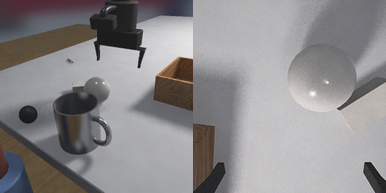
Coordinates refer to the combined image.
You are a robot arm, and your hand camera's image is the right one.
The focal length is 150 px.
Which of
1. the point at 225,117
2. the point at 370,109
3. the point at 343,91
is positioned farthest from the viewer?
the point at 225,117

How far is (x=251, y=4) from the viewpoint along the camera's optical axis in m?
0.16

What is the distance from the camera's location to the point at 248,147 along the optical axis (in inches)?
8.13

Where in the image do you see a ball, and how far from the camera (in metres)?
(321, 77), 0.121 metres

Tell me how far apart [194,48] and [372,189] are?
0.31 meters

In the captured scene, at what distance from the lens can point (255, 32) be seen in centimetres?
17.1

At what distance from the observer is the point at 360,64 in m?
0.18

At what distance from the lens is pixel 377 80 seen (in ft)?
0.59

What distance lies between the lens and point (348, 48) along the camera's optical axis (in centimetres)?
18.0

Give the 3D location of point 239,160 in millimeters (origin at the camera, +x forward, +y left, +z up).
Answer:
(211, 70, -89)

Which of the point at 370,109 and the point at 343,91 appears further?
the point at 370,109

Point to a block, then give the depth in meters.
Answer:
[369,104], 0.171 meters

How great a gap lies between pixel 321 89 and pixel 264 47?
91 millimetres

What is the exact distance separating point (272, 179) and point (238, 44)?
0.19 metres

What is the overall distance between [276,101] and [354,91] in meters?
0.10

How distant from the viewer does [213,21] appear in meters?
0.17

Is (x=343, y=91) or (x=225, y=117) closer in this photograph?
(x=343, y=91)

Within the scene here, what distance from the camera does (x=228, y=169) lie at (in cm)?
21.4

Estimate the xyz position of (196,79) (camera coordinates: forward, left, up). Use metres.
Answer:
(0.182, 0.111, 0.020)
